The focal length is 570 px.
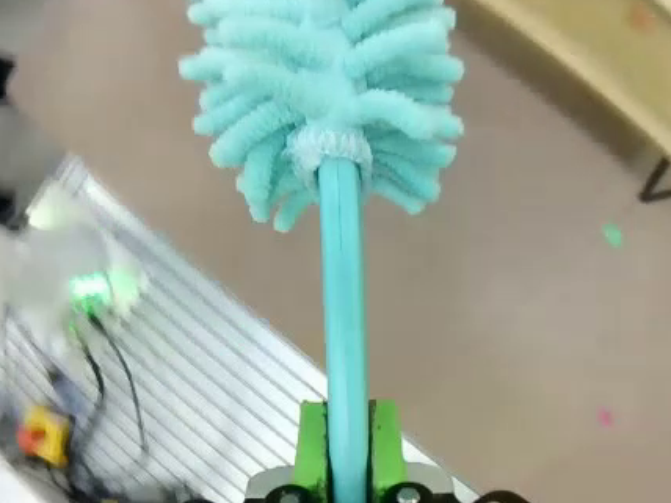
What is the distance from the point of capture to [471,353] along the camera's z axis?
0.638 metres

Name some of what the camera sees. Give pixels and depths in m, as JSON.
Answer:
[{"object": "duster handle", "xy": [342, 287], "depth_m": 0.122}]

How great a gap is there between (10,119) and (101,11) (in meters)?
1.318

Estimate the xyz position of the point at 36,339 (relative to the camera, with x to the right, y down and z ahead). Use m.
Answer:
(-0.516, 0.149, 0.876)

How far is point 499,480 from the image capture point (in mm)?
635

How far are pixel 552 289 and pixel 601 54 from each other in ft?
0.913

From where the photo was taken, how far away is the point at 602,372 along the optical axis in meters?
0.613

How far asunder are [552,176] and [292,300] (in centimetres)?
33.9

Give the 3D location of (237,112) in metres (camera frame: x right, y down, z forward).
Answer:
(-0.022, -0.032, 0.126)

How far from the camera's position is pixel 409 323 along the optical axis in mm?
649

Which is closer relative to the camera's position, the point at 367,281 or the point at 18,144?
the point at 367,281

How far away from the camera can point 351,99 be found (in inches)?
4.68

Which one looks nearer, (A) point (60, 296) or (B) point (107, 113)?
(B) point (107, 113)

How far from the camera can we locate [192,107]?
2.239 ft

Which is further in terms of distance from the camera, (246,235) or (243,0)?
(246,235)

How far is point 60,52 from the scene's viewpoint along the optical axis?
28.06 inches

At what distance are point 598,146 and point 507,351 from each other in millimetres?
264

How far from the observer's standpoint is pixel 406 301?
64.9 cm
